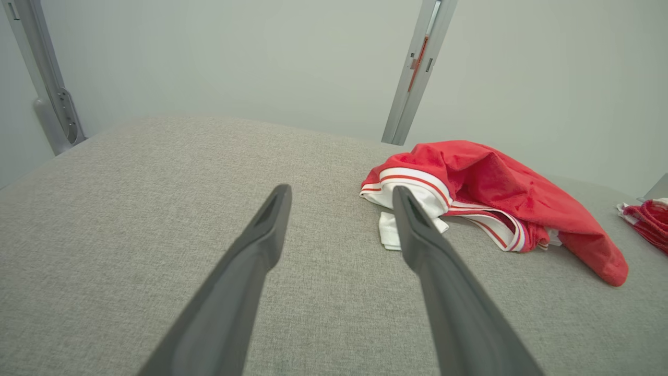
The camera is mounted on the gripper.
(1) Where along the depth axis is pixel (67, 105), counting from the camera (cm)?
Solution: 72.9 cm
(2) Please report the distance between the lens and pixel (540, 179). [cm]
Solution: 32.7 cm
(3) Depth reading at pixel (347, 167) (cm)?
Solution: 35.7 cm
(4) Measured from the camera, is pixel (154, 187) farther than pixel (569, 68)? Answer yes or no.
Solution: no
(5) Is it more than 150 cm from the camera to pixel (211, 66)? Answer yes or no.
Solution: no
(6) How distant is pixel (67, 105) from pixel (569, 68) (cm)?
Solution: 144.6 cm
